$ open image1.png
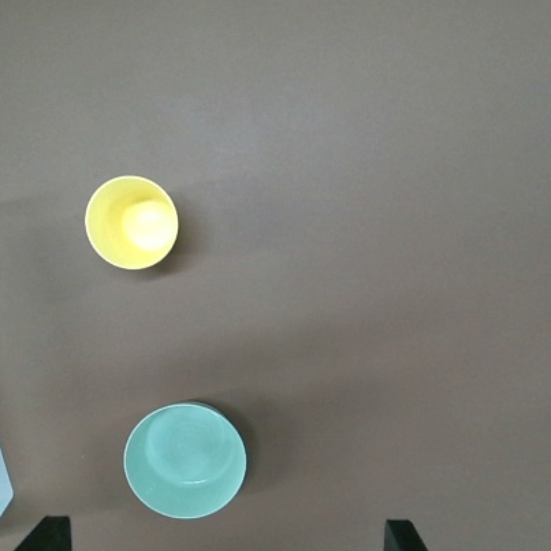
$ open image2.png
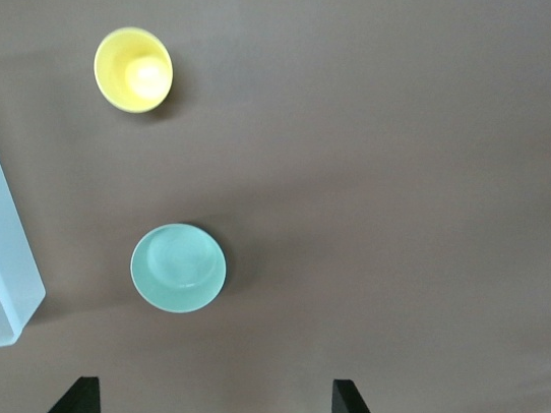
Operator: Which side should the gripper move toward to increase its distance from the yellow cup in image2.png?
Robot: right
